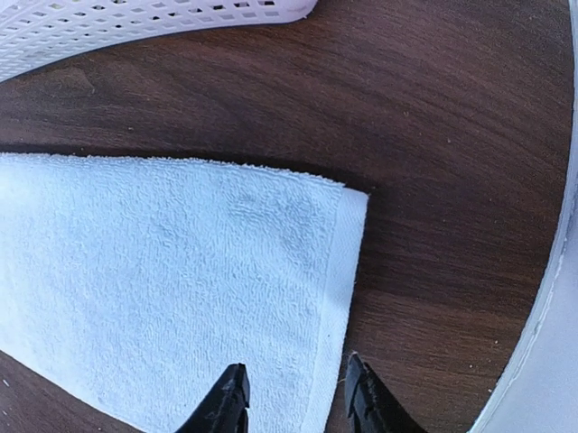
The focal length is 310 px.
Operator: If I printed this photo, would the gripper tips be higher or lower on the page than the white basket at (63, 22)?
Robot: lower
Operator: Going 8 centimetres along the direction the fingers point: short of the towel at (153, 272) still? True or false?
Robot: false
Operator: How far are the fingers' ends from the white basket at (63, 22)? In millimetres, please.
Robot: 171
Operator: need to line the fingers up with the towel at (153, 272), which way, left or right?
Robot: left
